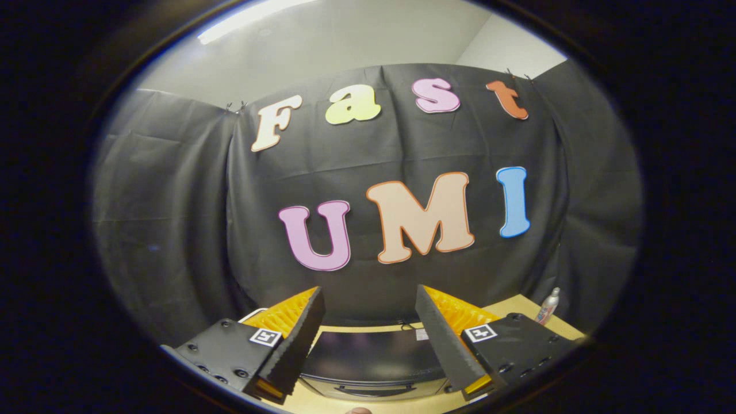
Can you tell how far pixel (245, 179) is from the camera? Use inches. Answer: 27.9 in.
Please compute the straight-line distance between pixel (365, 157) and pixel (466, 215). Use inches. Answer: 16.2 in.
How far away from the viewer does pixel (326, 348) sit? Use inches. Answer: 12.9 in.
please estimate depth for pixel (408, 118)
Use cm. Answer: 59.7 cm.
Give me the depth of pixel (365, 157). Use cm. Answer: 62.3 cm.
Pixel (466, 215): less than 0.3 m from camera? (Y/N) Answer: N.
